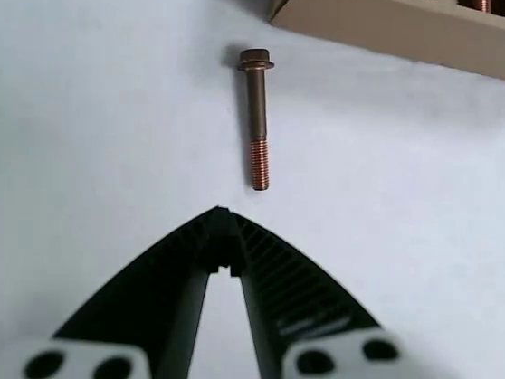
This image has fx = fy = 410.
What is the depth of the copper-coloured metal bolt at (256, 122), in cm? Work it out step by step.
Real span ≈ 7.7 cm
Edges: (256, 49), (256, 189)
Span in the image = 189 - 49 = 140 px
Distance from the camera = focal length × real span / span in the image = 410 × 7.7 / 140 = 22.6 cm
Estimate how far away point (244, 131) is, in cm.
23.4
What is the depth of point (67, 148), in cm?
21.7
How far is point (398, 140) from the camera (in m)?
0.250
